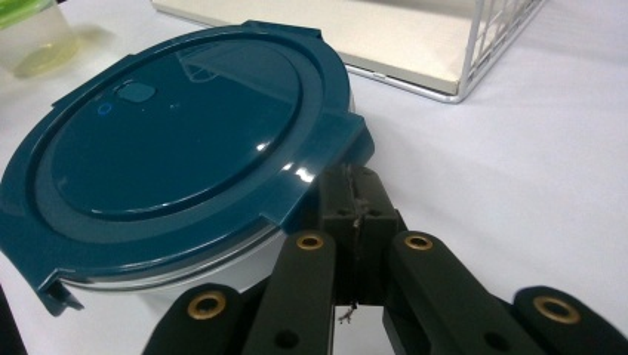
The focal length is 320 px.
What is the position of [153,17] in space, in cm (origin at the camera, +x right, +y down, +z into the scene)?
(-20.0, -20.0, 39.9)

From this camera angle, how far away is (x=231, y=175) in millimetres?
111

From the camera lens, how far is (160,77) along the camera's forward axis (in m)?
0.185

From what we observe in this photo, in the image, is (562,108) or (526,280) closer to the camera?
(526,280)

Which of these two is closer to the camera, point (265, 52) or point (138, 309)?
point (138, 309)

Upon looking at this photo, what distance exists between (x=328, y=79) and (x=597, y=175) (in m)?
0.141

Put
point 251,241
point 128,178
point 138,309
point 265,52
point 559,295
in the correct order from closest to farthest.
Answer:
point 559,295 < point 251,241 < point 128,178 < point 138,309 < point 265,52

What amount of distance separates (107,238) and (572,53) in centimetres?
28.7

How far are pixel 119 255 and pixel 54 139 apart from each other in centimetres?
12.1

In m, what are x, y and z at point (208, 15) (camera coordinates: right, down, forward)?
(-0.111, -0.170, 0.337)

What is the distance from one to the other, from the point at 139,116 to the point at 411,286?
0.160m

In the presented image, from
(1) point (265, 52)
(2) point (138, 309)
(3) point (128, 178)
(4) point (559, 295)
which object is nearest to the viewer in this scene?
(4) point (559, 295)

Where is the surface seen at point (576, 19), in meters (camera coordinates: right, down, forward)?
(0.196, -0.117, 0.239)

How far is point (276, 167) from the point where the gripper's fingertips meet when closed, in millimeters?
24

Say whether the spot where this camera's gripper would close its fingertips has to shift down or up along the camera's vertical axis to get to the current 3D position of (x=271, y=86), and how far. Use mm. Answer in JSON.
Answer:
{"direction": "up", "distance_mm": 51}

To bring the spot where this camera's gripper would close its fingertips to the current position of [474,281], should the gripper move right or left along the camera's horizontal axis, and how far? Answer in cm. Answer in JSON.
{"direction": "right", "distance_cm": 2.1}

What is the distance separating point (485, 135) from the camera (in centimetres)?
18.7

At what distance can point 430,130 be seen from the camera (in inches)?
7.75

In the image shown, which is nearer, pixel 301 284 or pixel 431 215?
pixel 301 284

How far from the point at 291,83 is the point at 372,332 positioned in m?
0.117

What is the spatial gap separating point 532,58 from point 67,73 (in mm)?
435

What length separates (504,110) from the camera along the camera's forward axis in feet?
0.642

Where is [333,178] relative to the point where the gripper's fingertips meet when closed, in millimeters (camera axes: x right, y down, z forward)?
(-3, -6, -19)

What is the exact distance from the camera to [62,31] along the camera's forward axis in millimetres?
353

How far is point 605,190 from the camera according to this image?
0.152 metres

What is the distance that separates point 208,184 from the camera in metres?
0.111

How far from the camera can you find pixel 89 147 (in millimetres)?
160
